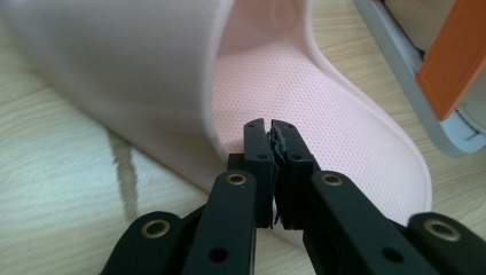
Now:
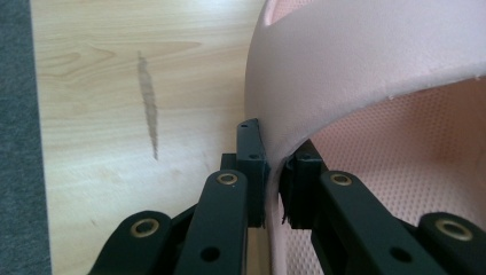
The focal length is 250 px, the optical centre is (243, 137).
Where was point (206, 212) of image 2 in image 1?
on the gripper
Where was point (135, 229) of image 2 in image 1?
on the gripper
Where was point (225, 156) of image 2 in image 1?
on the gripper
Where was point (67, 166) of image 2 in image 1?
out of view
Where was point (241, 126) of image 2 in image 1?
on the gripper
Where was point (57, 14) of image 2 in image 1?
out of view
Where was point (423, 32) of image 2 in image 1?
out of view
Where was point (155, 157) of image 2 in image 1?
hidden
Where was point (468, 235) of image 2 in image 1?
on the gripper
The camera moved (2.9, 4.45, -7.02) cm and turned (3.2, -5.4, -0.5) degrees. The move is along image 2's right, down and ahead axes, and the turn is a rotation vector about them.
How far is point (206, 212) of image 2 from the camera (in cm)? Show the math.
In image 1: it moves with the camera, so can't triangulate
Depth ~ 6.2 cm
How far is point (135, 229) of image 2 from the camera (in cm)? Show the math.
In image 1: it moves with the camera, so can't triangulate
Depth ~ 5.9 cm
